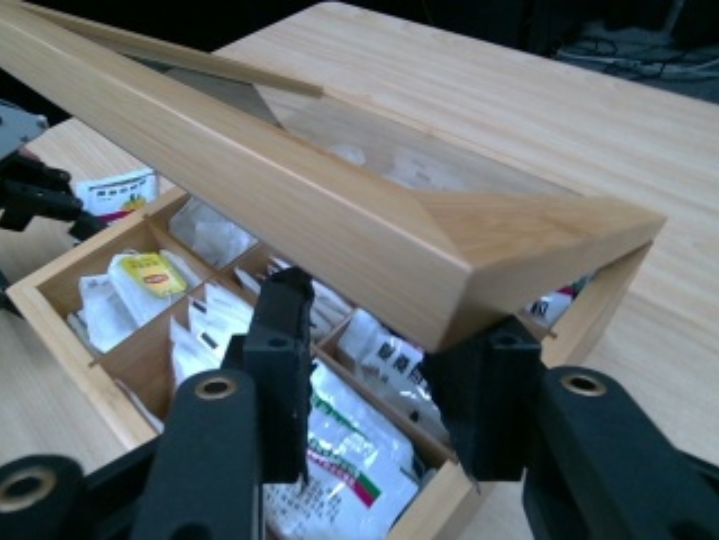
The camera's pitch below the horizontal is 48°.
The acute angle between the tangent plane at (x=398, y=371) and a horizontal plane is 27°.
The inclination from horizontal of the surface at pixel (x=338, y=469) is 31°.
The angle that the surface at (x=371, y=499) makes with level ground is 31°.
